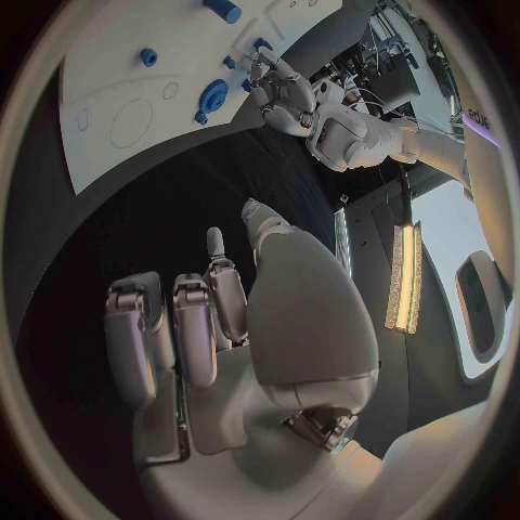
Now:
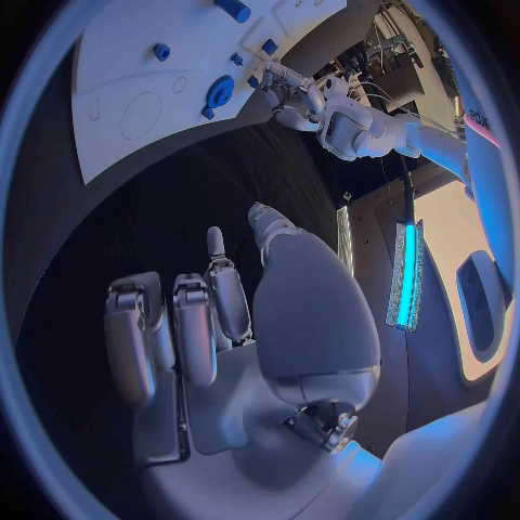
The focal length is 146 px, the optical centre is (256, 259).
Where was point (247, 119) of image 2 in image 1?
[242, 124]
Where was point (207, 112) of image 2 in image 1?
[200, 117]
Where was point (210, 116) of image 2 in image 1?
[204, 121]
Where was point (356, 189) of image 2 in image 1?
[353, 191]
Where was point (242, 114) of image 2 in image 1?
[236, 119]
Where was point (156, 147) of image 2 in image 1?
[149, 155]
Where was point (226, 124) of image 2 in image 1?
[221, 129]
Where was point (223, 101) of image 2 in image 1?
[217, 106]
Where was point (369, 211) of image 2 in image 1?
[367, 214]
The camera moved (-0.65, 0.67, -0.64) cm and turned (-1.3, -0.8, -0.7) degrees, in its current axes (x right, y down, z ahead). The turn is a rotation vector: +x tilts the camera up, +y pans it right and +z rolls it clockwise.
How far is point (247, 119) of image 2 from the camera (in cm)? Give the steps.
Match in image 1: (242, 124)
Lens distortion: too large to triangulate
Depth by eye: about 46.7 cm
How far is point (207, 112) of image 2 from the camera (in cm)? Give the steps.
Match in image 1: (200, 117)
Lens distortion: too large to triangulate
Depth by eye: about 22.3 cm
